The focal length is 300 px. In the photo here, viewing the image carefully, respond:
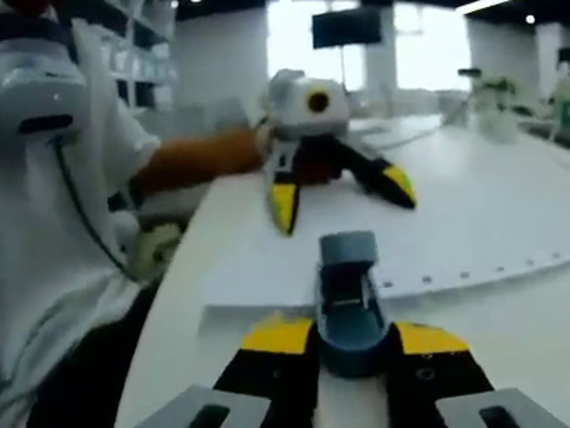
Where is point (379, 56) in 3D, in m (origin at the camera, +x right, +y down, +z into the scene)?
(1.461, -2.572, 4.206)

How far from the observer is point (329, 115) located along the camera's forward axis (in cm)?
30.5

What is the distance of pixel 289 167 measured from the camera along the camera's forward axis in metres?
0.290

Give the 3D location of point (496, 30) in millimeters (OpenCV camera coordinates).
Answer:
(3826, -3492, 3771)

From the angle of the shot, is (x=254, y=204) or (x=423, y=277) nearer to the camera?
(x=423, y=277)

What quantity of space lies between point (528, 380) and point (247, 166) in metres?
0.427

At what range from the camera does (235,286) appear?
0.182 metres

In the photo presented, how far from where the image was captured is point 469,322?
11.7cm

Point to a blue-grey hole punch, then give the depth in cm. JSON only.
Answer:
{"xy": [350, 308], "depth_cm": 12.2}

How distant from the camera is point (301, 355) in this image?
0.085 meters

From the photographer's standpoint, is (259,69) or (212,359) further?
(259,69)

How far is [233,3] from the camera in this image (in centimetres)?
395.5

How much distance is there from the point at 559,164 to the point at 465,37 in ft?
18.128

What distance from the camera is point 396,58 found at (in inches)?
165.14

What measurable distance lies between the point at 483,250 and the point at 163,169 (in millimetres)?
461

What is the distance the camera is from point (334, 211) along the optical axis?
277 millimetres

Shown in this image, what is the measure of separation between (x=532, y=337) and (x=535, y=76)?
6717 millimetres

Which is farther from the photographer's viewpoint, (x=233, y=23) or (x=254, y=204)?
(x=233, y=23)
